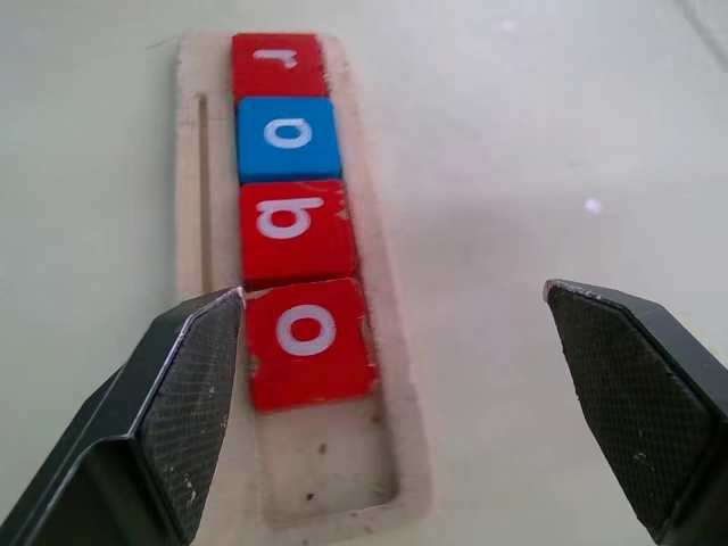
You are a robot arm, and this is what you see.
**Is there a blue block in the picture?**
Yes, there is one blue block.

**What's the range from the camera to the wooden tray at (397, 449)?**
about 11.4 cm

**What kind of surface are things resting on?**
They are on a smooth, pale, slightly shiny surface.

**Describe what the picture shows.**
Four lettered blocks, three red and one blue, sit in a row in a light wooden tray on a pale surface, with two dark gripper fingers at the bottom corners of the view.

